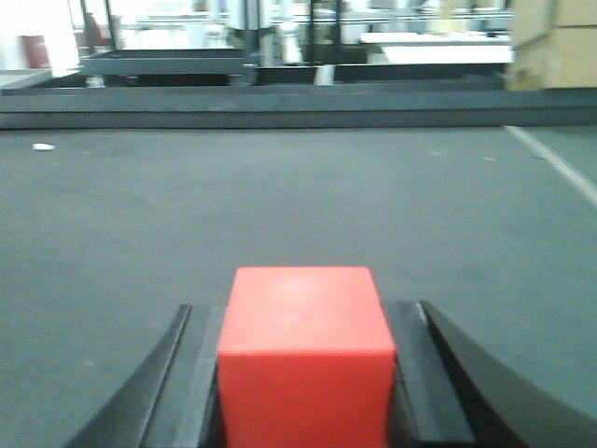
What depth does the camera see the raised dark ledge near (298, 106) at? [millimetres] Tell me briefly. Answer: The distance between the lens and the raised dark ledge near (298, 106) is 1051 mm.
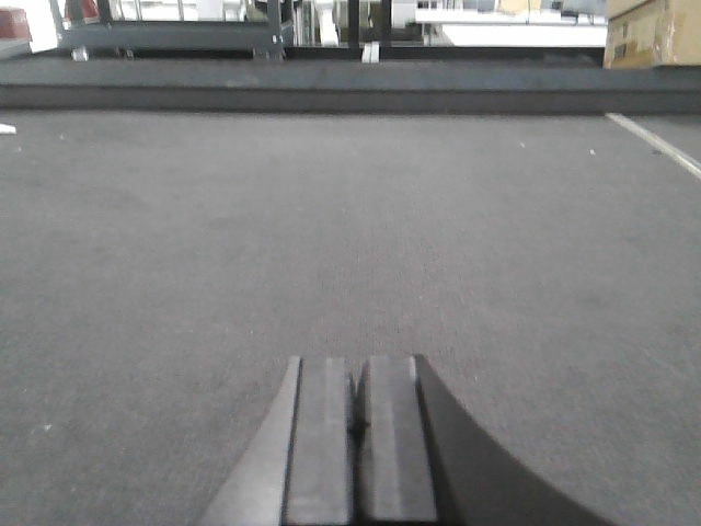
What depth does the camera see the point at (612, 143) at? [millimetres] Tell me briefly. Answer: The distance between the lens and the point at (612, 143) is 802 mm.
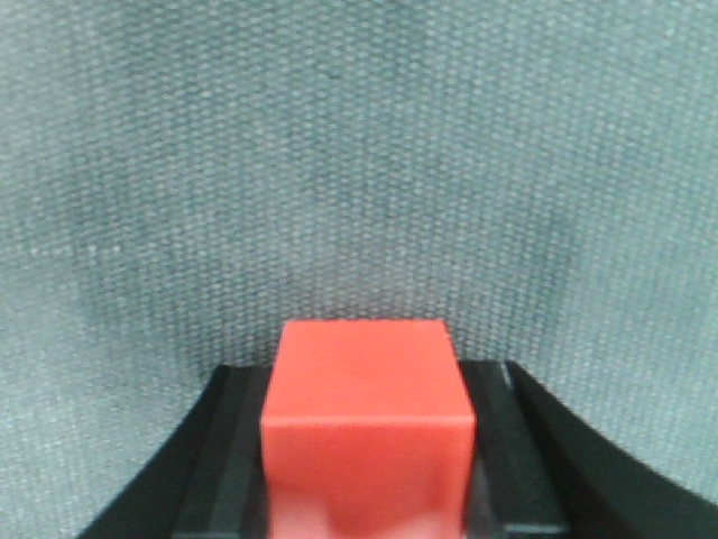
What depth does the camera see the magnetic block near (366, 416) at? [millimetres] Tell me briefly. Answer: The distance between the lens and the magnetic block near (366, 416) is 84 mm.
